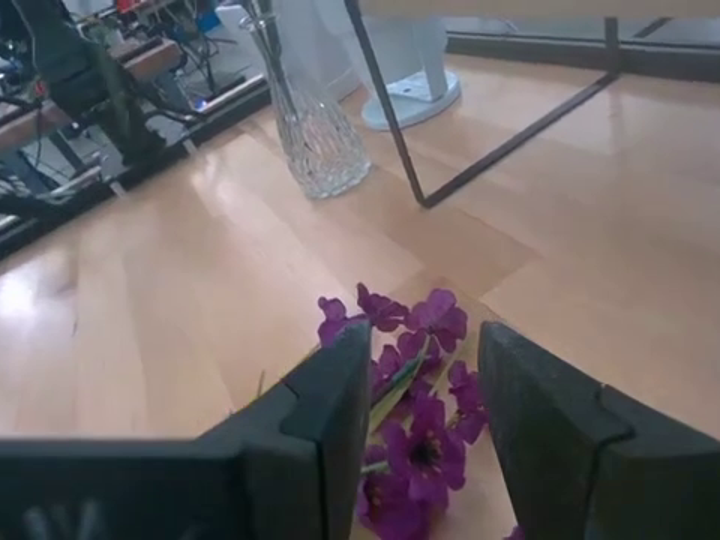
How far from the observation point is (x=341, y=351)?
0.088 metres

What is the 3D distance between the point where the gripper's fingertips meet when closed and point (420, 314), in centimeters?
12.8

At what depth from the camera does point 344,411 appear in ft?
0.247

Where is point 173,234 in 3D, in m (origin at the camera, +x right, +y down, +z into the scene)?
(-0.185, -0.035, 0.487)

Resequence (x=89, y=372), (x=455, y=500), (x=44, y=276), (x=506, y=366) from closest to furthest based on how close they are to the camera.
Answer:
(x=506, y=366) < (x=455, y=500) < (x=89, y=372) < (x=44, y=276)

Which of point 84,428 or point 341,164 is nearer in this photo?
point 84,428

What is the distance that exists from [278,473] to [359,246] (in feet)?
0.988

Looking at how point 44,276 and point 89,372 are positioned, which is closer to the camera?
point 89,372

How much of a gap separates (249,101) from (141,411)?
0.523 m

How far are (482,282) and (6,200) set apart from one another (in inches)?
24.55

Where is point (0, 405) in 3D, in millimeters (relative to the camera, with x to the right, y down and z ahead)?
(-266, 101, 366)

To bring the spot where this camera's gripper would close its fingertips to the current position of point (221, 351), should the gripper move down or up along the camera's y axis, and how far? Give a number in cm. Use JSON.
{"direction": "down", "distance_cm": 3.4}

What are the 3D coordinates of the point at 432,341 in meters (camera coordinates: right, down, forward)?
(0.035, 0.034, 0.229)

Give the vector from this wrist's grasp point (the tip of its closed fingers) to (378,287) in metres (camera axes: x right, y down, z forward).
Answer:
(-0.003, -0.007, 0.196)

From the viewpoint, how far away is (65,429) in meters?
0.314

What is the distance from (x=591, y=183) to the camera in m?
0.302

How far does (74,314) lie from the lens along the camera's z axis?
43.6cm

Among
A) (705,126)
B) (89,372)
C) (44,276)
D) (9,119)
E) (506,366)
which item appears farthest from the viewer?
(9,119)

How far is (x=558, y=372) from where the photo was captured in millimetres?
76

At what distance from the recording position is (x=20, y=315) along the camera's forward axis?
0.477 metres

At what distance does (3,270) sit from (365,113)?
475mm

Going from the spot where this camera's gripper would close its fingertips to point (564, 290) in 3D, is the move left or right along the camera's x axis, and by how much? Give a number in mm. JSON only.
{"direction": "right", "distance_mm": 91}

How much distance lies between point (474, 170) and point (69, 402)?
13.03 inches

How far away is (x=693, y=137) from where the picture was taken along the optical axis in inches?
11.69

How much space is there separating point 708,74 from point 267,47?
0.326 meters

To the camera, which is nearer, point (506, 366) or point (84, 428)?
point (506, 366)

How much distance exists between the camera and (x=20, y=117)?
5.511ft
